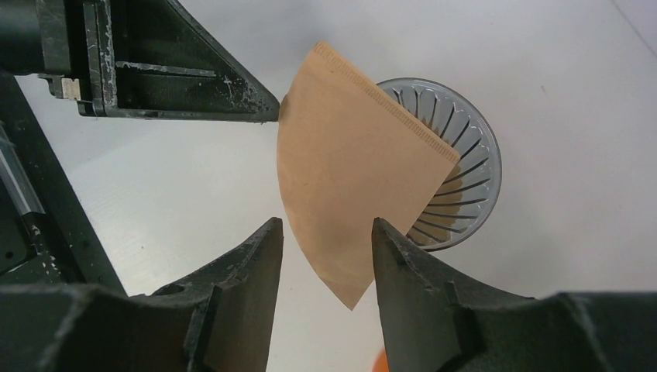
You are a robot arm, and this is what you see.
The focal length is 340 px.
Q1. How wide do my fingers need to spread to hold the brown coffee filter seen at 366,163?
a. 2.7 in
b. 3.7 in
c. 1.9 in
A1. b. 3.7 in

Q2. Looking at this photo, what's the depth of the brown coffee filter seen at 366,163?
a. 16.5 in
b. 5.2 in
c. 7.6 in
d. 11.2 in
A2. c. 7.6 in

